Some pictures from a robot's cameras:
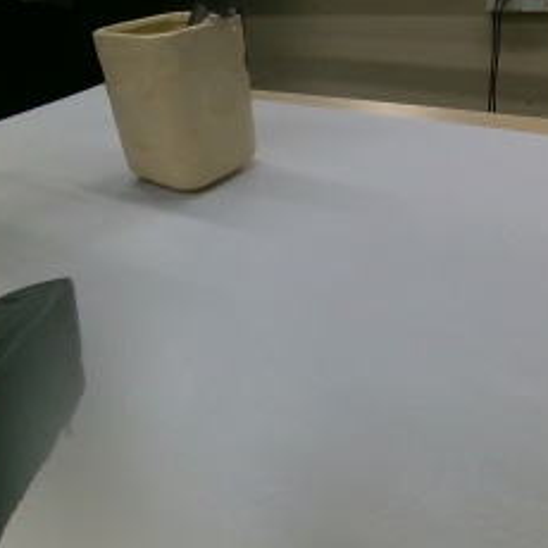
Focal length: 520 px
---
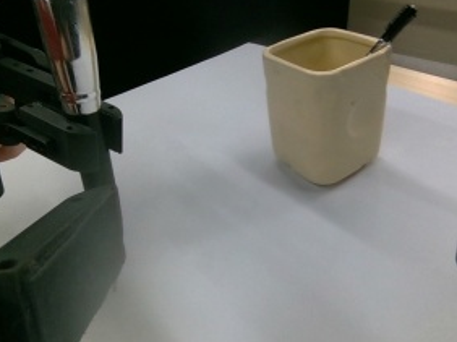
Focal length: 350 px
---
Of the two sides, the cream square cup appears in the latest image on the right.
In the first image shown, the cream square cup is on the left.
